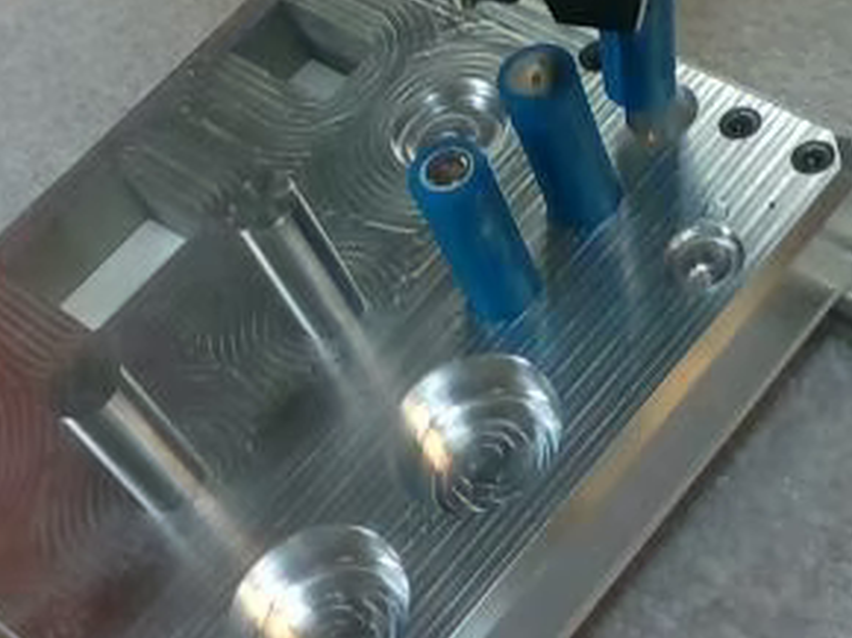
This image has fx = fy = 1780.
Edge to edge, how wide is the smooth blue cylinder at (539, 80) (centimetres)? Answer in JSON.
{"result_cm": 1.7}
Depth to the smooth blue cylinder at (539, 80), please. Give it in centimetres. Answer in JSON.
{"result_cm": 39.6}
